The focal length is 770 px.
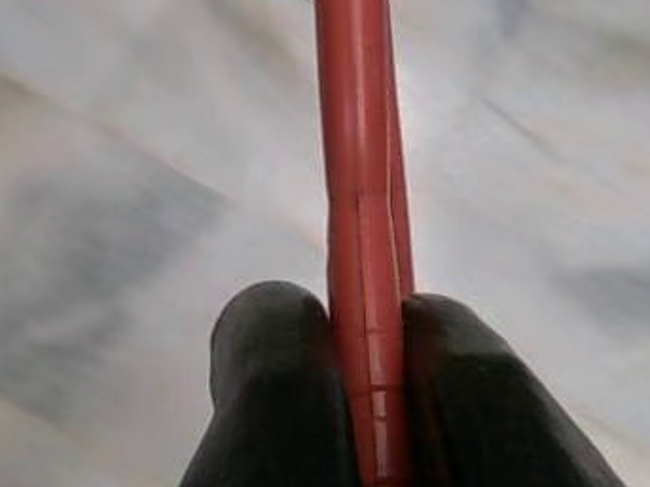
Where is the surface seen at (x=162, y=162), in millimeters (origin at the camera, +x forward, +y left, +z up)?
(667, 143, 71)

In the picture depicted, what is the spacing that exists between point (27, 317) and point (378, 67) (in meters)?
0.60

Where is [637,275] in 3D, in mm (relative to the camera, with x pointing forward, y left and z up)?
(692, -269, -29)

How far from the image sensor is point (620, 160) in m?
0.71

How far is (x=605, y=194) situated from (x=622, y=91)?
98 mm

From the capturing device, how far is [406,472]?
7.2 cm

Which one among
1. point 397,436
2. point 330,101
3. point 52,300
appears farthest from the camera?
point 52,300

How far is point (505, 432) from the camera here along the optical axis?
6.5 centimetres

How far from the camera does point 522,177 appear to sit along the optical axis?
0.70 m

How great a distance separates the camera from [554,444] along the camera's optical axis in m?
0.06

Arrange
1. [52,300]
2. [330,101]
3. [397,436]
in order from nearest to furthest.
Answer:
[397,436] → [330,101] → [52,300]

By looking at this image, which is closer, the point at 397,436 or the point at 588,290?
the point at 397,436

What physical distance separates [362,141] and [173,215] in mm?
584

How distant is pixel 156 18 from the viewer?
0.69 meters

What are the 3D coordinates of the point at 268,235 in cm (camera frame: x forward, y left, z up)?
(66.6, 5.0, 0.6)

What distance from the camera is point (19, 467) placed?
608 millimetres

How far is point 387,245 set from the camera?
3.49 inches

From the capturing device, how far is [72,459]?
0.61 m

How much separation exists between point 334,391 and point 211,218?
0.60 metres

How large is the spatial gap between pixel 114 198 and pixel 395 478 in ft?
2.02

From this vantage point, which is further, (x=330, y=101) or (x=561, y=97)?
(x=561, y=97)
